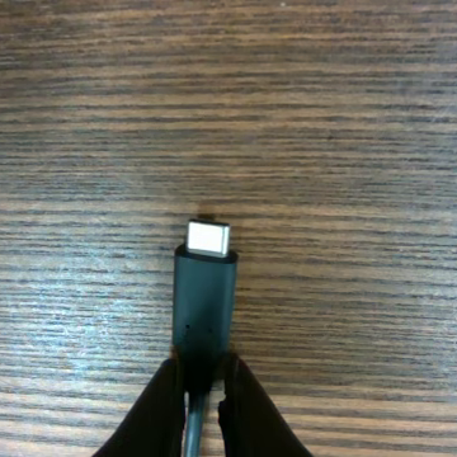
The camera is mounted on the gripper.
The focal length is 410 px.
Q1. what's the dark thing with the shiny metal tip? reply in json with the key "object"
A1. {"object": "usb-c cable connector"}

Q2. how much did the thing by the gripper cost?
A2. i can't tell its price from a photo.

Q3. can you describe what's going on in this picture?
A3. a dark usb-c plug lies on a striped wood-grain surface with its metal end pointing toward the top of the photo. two black gripper fingers come in from the bottom on either side of the cable. the rest of the surface is bare, with some light reflecting on the left.

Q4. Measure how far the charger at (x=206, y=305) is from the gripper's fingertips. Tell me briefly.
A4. roughly 21 mm

